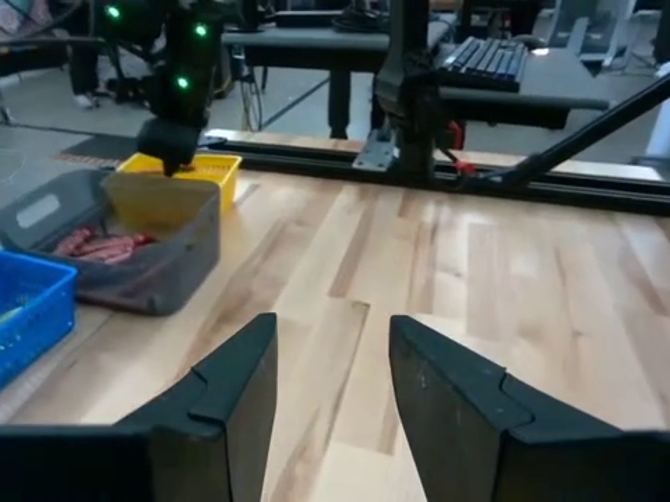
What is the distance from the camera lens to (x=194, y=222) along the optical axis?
0.407 meters

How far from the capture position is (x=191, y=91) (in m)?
0.468

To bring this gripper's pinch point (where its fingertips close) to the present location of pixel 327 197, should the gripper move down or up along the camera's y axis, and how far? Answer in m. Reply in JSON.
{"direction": "up", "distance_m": 0.094}

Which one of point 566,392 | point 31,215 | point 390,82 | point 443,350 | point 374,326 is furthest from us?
point 390,82

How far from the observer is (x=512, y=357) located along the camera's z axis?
383 mm

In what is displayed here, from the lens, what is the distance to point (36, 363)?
1.153ft

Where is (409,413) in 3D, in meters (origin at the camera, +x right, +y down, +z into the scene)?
(0.015, 0.033, 0.093)

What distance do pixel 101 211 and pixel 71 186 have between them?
45mm

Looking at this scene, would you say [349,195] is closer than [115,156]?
Yes

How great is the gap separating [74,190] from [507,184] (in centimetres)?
54.7

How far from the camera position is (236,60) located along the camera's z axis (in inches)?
40.77

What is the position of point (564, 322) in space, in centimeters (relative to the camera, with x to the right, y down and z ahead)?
(20.4, 6.4, 42.2)

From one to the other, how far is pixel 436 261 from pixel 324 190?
0.215m

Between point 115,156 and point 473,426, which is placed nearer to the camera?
point 473,426

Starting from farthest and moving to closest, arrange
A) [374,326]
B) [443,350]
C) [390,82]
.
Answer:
[390,82] > [374,326] > [443,350]

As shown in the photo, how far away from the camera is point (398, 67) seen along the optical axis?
0.586 m

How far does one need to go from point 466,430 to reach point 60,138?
155.20 inches

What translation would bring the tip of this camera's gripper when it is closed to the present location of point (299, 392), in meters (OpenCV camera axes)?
(-0.028, 0.088, 0.232)

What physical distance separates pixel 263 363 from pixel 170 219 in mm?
469

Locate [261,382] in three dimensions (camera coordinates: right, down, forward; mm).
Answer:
(-13, 22, 76)

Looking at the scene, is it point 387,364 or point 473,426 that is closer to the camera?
point 473,426

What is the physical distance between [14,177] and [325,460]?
3181mm

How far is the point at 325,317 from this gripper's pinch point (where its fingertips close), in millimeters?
310

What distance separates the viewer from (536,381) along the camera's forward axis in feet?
1.187

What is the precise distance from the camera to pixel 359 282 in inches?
18.33

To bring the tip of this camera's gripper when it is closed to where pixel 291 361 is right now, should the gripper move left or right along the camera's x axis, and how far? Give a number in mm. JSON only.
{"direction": "left", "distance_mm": 37}

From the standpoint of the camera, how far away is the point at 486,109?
884 mm
